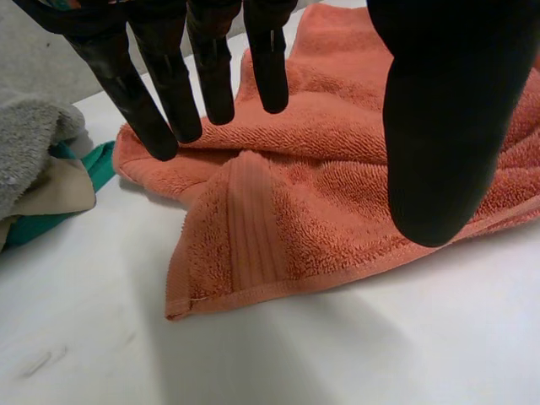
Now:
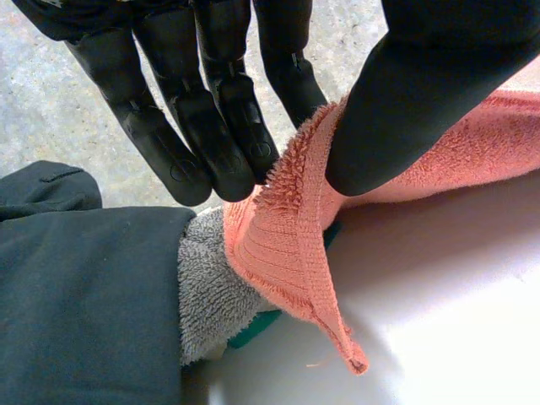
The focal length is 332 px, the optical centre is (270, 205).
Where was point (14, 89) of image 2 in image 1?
out of view
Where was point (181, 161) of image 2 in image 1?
moved
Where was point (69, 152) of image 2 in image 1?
out of view
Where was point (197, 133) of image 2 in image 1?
moved
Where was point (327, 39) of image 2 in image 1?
out of view
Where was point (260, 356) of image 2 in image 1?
[36, 250]
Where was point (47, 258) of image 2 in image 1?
out of view
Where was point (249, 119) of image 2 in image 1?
moved
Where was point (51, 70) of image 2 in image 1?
out of view
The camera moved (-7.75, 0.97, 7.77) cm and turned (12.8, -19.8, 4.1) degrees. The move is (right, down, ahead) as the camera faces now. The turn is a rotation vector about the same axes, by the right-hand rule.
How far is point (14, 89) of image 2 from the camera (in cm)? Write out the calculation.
Match in image 1: out of view, so can't triangulate
Estimated depth ≈ 52.8 cm
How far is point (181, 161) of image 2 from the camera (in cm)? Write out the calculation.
Match in image 1: it moved, so can't triangulate
Estimated depth ≈ 11.8 cm
